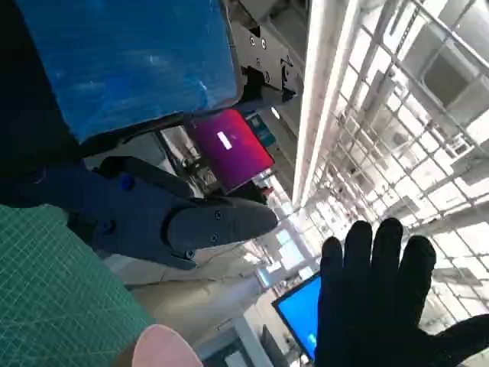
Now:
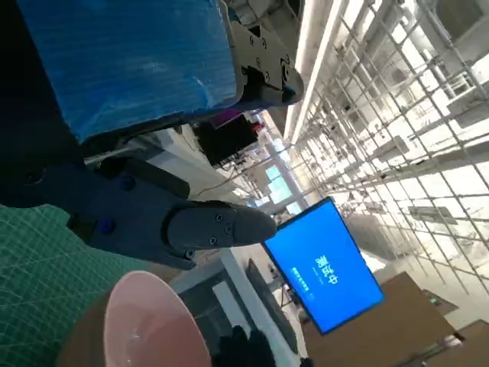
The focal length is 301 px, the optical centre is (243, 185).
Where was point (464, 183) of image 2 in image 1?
[481, 242]
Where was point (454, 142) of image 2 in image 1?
[464, 200]
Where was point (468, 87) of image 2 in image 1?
[468, 147]
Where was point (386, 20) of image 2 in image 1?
[380, 91]
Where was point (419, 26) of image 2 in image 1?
[411, 95]
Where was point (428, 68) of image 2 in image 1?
[426, 131]
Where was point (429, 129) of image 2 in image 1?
[437, 188]
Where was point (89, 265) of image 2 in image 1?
[109, 324]
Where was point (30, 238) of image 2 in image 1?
[59, 294]
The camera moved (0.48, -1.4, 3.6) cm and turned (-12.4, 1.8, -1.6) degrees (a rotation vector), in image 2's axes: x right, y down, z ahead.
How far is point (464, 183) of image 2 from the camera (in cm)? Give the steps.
Same point in image 1: (481, 242)
Lens distortion: small
Corrected for the turn = (481, 242) rotated by (12.4, -1.8, 1.6) degrees = (461, 182)
Shift in x = 461 - 464 = -3 px, too small to triangulate
Depth by eye ≈ 348.6 cm
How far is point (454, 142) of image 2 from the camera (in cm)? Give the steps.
Same point in image 1: (464, 200)
Lens distortion: small
Corrected for the turn = (464, 200) rotated by (12.4, -1.8, 1.6) degrees = (452, 141)
Shift in x = 452 - 454 = -2 px, too small to triangulate
Depth by eye ≈ 332.1 cm
